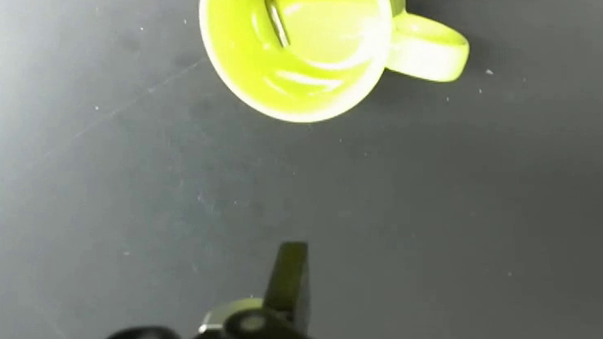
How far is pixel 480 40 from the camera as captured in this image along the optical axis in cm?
34.3

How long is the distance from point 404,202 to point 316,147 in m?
0.068

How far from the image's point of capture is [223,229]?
0.430 meters

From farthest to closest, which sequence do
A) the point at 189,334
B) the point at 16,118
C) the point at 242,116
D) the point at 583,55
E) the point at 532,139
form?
the point at 189,334
the point at 16,118
the point at 242,116
the point at 532,139
the point at 583,55

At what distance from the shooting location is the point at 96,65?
40.7 cm

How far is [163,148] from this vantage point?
41.7 cm

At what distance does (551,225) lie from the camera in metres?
0.373

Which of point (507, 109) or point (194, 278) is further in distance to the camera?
point (194, 278)

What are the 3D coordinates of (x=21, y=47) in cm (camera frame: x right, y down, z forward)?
(-18.1, -7.9, 41.5)

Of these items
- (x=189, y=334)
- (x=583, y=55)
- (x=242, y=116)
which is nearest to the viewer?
(x=583, y=55)

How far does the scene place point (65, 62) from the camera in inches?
16.20

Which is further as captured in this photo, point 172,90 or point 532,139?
point 172,90

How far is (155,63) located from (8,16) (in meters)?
0.100

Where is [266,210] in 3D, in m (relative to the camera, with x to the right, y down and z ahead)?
(-0.023, 0.028, 0.417)

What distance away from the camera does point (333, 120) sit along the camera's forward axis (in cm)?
38.2

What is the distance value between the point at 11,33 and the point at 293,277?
351mm

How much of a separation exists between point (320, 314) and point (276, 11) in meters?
0.217

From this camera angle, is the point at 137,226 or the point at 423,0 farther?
the point at 137,226

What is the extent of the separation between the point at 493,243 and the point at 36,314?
363mm

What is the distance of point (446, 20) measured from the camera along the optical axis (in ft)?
1.129

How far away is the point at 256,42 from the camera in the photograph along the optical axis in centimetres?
33.2

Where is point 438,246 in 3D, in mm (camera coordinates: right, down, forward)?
(92, 52, 396)

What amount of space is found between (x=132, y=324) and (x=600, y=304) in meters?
0.349
